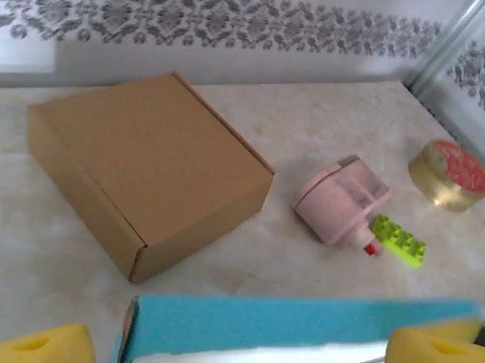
Q: If a marble started at the green toy brick at 399,241 and rolled straight toward the right edge of the photo, would it cross the photo's centre line?
[A] yes
[B] no
A: B
Q: A card covers exactly one half of the image, right or left. Which half must it be if the part of the closed brown cardboard box at 145,167 is showing?
[A] right
[B] left
A: A
Q: Which side of the photo is the green toy brick at 399,241 not on, right or left?
[A] right
[B] left
A: B
Q: With pixel columns counted from the left edge, is the closed brown cardboard box at 145,167's column minus the centre column positive or negative?
[A] positive
[B] negative
A: B
